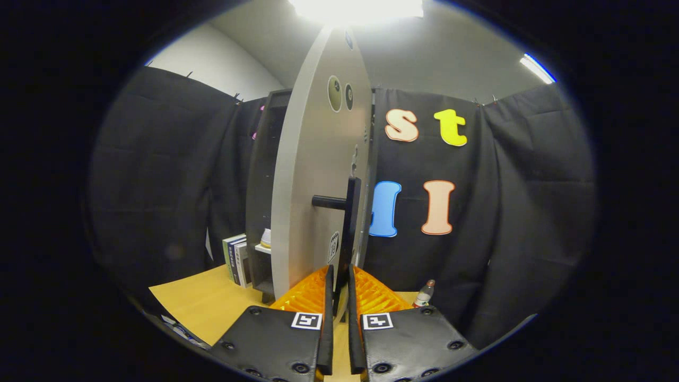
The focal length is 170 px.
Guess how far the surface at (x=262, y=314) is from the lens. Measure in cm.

I'd estimate 6.0 cm.

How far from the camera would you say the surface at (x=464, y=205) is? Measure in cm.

Approximately 73.4 cm.

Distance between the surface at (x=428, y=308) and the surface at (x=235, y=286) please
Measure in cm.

Estimated: 86.8 cm.

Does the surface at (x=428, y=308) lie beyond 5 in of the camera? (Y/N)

N

